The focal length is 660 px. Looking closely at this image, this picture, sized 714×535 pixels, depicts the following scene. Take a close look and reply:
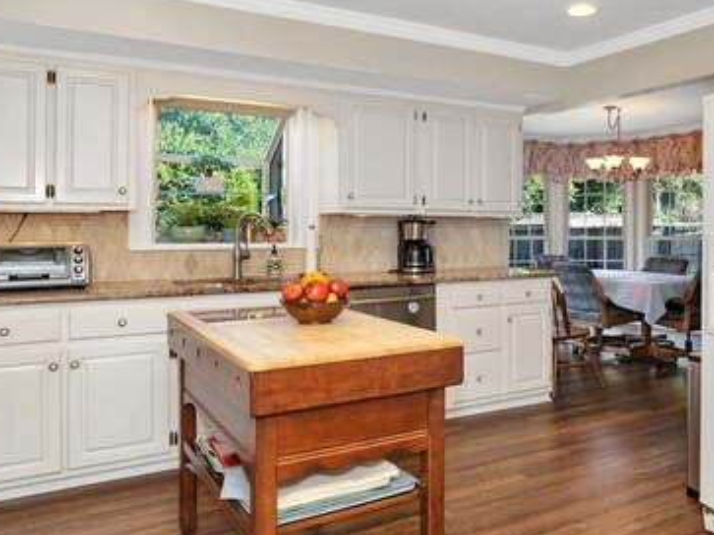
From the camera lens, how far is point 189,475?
278cm

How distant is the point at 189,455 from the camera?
264cm

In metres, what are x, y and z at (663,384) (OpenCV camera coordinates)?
(2.53, 0.96, 5.30)

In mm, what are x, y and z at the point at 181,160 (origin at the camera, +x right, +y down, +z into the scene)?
(-1091, -683, 4232)

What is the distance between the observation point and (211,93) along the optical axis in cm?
393

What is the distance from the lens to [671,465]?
11.4 ft

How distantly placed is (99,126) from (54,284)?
33.7 inches

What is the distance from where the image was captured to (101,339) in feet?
10.9

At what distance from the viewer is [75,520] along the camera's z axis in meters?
3.05

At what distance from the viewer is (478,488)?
10.6ft

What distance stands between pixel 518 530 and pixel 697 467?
97 centimetres

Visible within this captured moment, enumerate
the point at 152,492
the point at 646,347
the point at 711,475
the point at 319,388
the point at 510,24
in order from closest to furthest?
the point at 319,388, the point at 711,475, the point at 152,492, the point at 510,24, the point at 646,347

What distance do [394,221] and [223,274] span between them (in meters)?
1.29

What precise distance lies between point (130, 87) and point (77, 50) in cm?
32

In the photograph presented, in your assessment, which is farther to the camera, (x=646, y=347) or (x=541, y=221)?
(x=541, y=221)

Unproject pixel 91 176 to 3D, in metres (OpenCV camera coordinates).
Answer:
(-1.39, -0.49, 3.60)

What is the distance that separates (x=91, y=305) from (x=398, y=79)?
7.14ft

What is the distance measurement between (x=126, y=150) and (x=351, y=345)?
7.33 feet

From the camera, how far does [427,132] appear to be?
4566 mm

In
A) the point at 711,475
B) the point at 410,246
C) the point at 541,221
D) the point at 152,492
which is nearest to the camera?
the point at 711,475

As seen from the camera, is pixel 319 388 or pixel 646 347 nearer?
pixel 319 388

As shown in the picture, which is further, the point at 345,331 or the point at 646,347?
the point at 646,347

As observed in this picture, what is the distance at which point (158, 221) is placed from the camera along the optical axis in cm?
415
